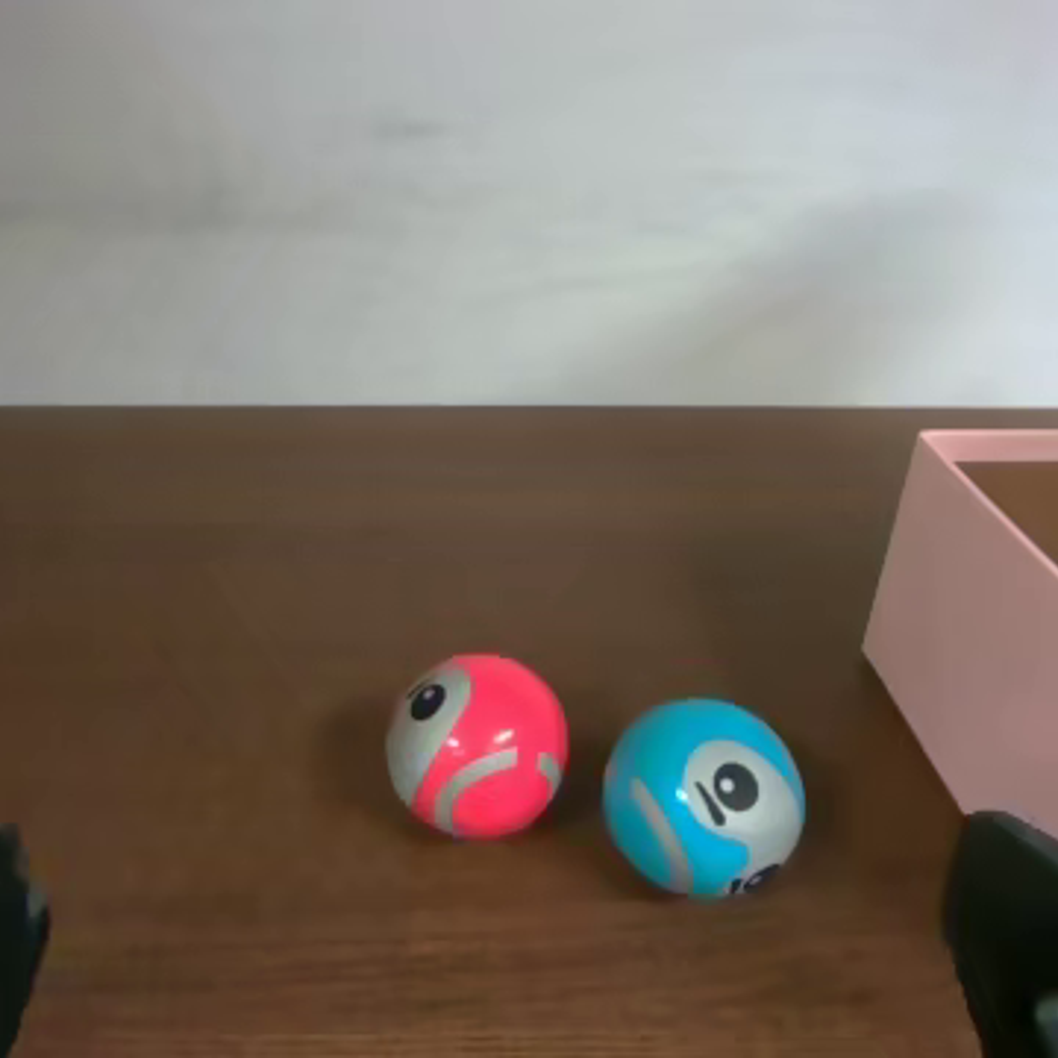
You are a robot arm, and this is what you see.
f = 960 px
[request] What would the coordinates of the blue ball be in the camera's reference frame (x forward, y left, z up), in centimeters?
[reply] (26.7, -5.7, -7.4)
